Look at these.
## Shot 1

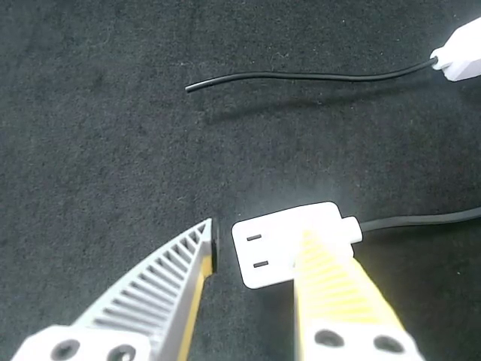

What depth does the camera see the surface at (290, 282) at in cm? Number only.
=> 15.8
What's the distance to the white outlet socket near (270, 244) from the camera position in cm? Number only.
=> 13.5
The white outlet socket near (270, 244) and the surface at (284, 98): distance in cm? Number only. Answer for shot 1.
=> 8.9
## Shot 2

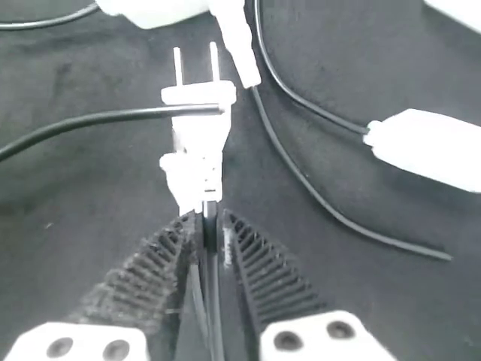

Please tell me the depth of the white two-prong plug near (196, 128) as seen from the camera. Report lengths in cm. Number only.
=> 13.0
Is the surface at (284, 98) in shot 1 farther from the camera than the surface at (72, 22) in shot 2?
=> Yes.
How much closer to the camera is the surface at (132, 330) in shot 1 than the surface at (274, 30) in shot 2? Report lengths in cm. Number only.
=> 7.2
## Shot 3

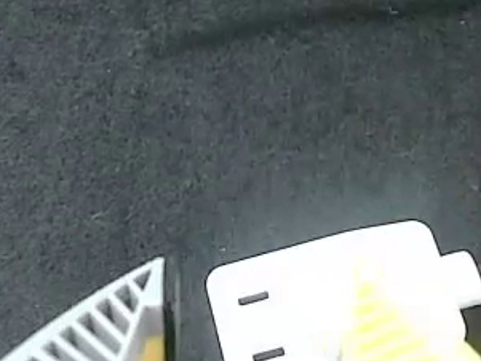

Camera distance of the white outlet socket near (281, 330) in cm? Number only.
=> 14.1
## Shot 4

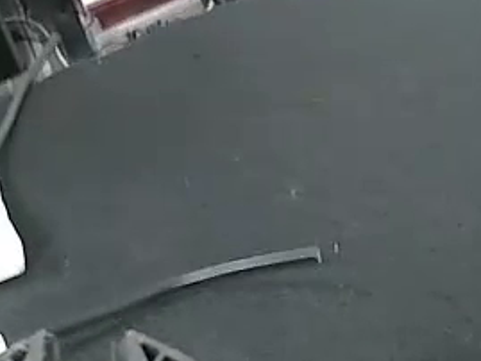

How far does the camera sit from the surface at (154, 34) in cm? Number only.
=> 45.1
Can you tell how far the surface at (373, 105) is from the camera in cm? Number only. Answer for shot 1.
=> 18.2
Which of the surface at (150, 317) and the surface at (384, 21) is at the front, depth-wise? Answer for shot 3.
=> surface at (150, 317)
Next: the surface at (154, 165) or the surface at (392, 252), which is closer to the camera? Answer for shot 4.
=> surface at (392, 252)
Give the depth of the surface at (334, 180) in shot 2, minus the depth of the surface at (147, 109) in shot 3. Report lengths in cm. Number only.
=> -2.4
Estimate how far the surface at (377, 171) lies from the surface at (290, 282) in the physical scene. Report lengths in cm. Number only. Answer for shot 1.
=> 7.0
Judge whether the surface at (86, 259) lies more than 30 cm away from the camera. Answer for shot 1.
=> No.
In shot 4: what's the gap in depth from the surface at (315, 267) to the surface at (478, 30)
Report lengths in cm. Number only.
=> 7.7
